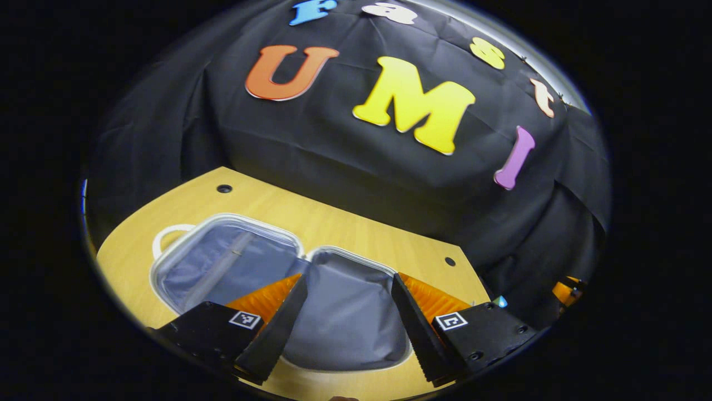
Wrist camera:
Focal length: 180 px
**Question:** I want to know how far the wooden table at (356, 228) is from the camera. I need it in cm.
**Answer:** 53.7

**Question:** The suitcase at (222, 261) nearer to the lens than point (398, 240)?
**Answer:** Yep.

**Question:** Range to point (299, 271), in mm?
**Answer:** 252

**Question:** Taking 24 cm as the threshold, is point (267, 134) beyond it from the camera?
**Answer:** Yep.

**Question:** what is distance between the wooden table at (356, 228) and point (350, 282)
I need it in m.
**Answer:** 0.231

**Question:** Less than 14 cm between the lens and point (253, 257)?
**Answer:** Nope.

